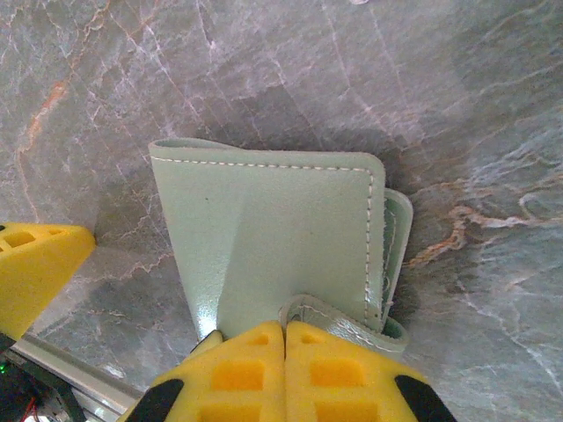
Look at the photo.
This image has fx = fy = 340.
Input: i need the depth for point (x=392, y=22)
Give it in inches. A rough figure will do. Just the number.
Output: 3
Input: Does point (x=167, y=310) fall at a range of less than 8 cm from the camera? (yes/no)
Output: No.
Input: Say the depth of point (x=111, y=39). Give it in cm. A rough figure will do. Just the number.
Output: 12
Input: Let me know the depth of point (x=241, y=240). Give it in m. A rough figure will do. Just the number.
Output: 0.10
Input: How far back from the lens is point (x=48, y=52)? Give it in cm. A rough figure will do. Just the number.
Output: 14
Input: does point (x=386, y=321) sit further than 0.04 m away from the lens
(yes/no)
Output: Yes.
